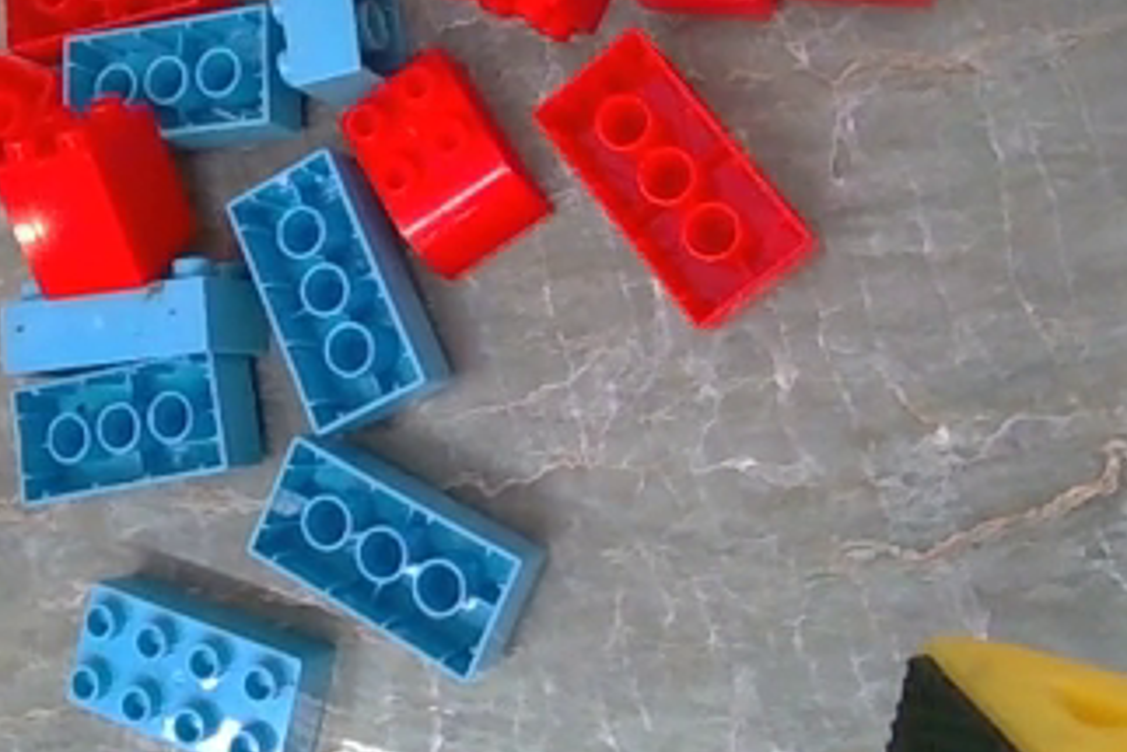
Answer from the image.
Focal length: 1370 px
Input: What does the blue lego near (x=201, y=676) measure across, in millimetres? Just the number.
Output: 35
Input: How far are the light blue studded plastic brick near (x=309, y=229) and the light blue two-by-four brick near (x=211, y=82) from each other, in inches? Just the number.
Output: 1.9
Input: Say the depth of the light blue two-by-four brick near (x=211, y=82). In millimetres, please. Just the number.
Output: 362
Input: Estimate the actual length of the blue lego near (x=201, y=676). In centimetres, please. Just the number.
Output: 6.7
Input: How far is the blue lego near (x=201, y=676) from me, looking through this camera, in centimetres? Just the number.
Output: 33.7
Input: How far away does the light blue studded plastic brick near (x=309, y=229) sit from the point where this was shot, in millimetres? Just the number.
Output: 347
